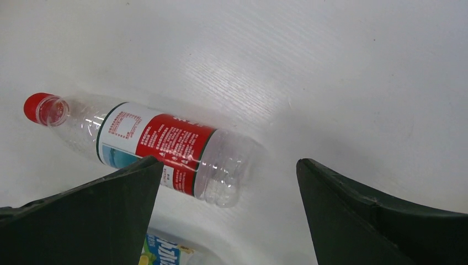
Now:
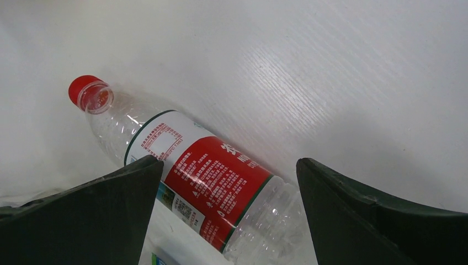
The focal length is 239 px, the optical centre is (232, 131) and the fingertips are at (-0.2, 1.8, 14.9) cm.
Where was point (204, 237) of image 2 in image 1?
[177, 187]
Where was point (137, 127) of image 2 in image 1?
[100, 121]
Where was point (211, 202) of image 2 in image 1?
[175, 156]
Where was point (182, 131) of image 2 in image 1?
[140, 113]
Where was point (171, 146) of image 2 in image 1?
[133, 126]
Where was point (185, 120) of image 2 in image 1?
[139, 106]
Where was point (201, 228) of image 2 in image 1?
[173, 179]
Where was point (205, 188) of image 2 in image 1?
[168, 147]
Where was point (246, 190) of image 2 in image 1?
[199, 140]
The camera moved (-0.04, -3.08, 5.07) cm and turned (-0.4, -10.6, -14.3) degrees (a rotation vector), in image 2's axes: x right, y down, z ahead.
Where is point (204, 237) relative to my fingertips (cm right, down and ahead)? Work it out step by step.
Match in image 1: (177, 187)
Lens distortion: small
With the camera's turn undone = (177, 187) rotated by (0.4, 10.6, 14.3) degrees = (210, 174)
Shift in y = 174 - 237 = -63 px
Pixels from centre = 174 - 131 = 43 px
Depth = (focal length * move down - pixels from centre * move ahead) / shift = (239 * (-3.08) - 43 * 5.07) / (-63) = (-736.12 - 218.01) / (-63) = -954.13 / (-63) = 15.1 cm
Right of the camera = (x - centre x) * depth / focal length = (204 - 232) * 15.1 / 239 = -1.8 cm
Down from the camera = (y - centre y) * depth / focal length = (237 - 131) * 15.1 / 239 = 6.7 cm
From the fingertips = (right, down, depth) - fingertips = (-1.8, 6.7, 15.1) - (-0.2, 1.8, 14.9) = (-1.6, 4.9, 0.2) cm
Between the fingers? no
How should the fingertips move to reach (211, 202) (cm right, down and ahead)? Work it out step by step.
Match in image 1: (175, 156)
Lens distortion: small
With the camera's turn undone = (175, 156) rotated by (0.4, 10.6, 14.3) degrees = (216, 145)
Shift in y = 145 - 202 = -57 px
Pixels from centre = 145 - 131 = 14 px
Depth = (focal length * move down - pixels from centre * move ahead) / shift = (239 * (-3.08) - 14 * 5.07) / (-57) = (-736.12 - 70.98) / (-57) = -807.1 / (-57) = 14.2 cm
Right of the camera = (x - centre x) * depth / focal length = (211 - 232) * 14.2 / 239 = -1.2 cm
Down from the camera = (y - centre y) * depth / focal length = (202 - 131) * 14.2 / 239 = 4.2 cm
From the fingertips = (right, down, depth) - fingertips = (-1.2, 4.2, 14.2) - (-0.2, 1.8, 14.9) = (-1.0, 2.4, -0.7) cm
Between the fingers? yes
